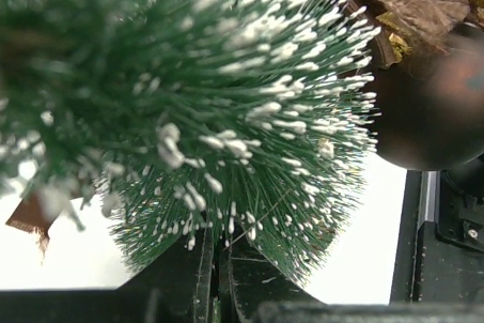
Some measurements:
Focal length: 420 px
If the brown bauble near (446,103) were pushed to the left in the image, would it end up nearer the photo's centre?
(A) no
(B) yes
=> B
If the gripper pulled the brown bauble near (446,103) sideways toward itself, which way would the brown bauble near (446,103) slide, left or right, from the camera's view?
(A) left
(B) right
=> A
